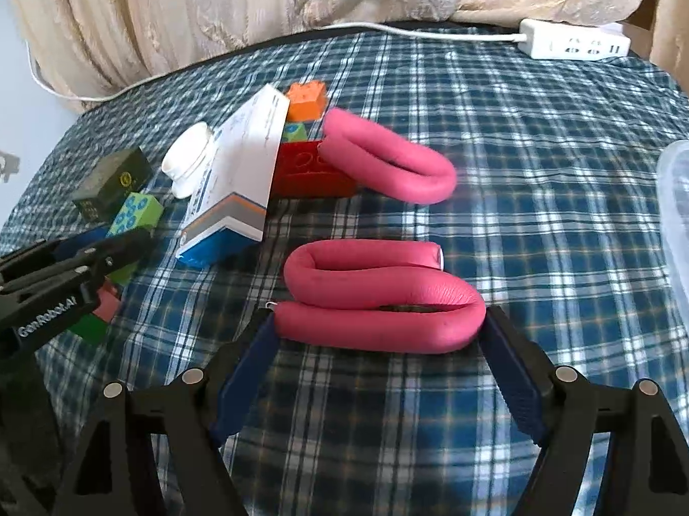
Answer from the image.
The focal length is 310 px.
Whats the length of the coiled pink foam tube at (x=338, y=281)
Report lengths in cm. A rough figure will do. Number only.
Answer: 7
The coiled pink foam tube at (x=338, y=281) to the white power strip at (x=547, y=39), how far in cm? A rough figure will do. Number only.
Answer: 35
